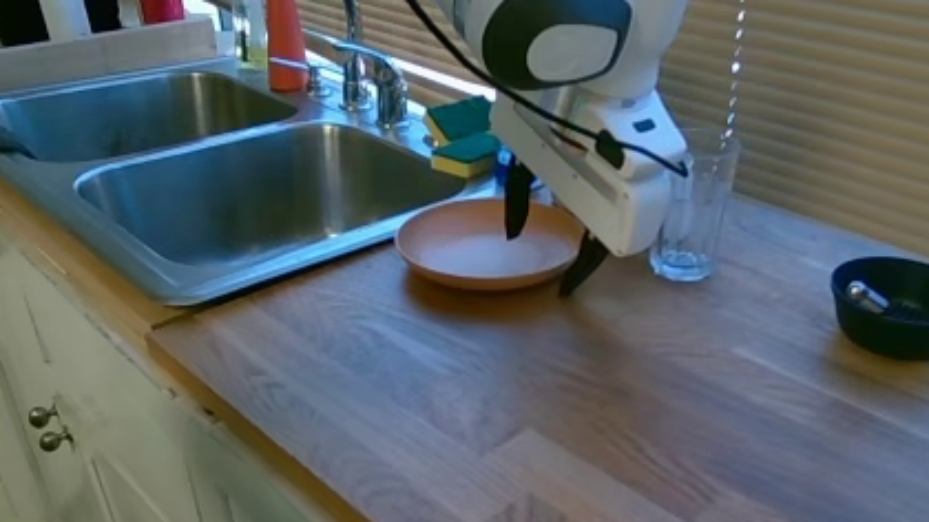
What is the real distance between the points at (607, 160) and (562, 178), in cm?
7.9
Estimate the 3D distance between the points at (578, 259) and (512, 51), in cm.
24.6
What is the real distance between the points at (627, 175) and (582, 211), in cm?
8.3
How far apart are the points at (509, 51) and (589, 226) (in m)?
0.213
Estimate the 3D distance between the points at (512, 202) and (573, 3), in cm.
28.7
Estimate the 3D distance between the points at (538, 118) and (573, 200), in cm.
7.8
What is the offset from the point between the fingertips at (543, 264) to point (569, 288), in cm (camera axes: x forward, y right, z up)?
-4.0, 2.4, -2.6
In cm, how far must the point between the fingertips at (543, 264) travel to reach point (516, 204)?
6.3
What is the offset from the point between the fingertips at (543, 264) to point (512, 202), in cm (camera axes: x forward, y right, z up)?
-1.3, -3.0, 5.8
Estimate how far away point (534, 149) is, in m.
0.764
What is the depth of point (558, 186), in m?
0.755
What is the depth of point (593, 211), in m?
0.729
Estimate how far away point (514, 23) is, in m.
0.558
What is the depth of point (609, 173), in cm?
68.5
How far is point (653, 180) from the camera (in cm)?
68.6
